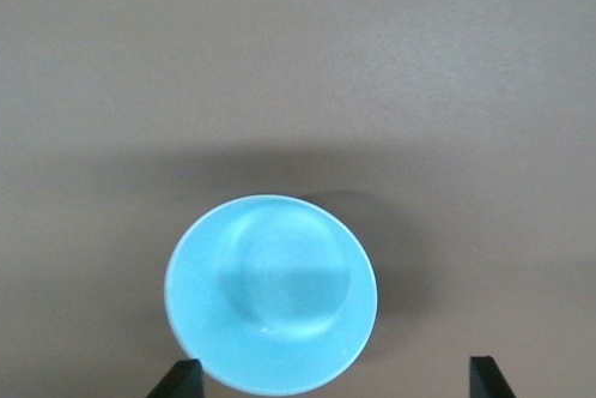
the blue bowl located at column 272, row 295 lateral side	left
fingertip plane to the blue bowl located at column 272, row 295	14.9 cm
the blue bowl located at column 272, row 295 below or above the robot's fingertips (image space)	above
